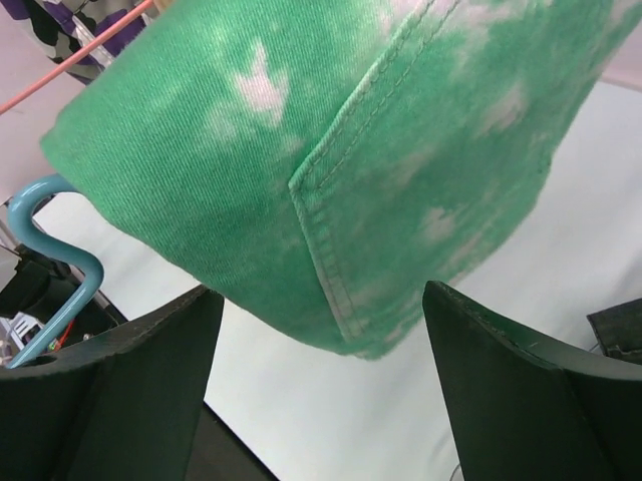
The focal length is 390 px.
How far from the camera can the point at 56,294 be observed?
0.547 metres

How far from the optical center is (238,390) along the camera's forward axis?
474 mm

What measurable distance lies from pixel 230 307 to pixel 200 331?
420 mm

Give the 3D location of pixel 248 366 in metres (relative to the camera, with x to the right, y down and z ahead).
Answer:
(-0.096, 0.153, 0.486)

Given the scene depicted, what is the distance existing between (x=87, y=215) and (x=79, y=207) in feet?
0.102

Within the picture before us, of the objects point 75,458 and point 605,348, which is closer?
point 75,458

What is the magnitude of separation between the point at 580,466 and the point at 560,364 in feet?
0.053

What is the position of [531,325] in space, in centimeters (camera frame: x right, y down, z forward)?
(23.1, 9.2, 43.8)

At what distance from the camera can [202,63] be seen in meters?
0.090

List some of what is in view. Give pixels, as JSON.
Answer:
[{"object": "trousers", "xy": [331, 150]}]

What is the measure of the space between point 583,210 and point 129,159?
1.787 feet

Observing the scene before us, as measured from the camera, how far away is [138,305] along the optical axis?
1.850 feet

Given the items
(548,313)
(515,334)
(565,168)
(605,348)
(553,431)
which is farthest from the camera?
(565,168)

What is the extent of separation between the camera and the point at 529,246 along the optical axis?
48.3 cm

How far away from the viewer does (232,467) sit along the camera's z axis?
432mm

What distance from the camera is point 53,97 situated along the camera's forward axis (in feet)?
2.281

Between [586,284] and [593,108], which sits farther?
[593,108]

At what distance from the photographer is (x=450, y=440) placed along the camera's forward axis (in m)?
0.402
